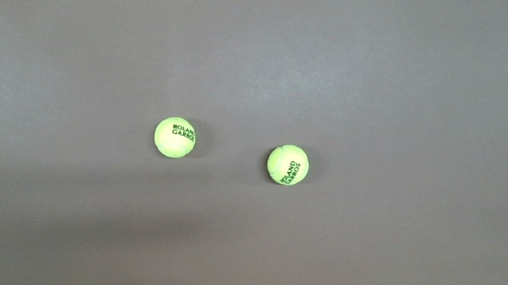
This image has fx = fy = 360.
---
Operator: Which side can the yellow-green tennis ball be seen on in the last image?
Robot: left
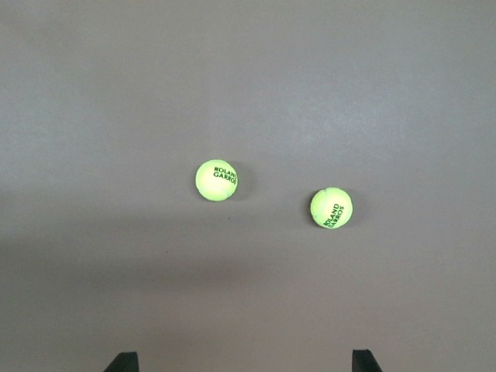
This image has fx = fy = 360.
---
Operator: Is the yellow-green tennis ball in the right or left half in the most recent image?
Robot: right
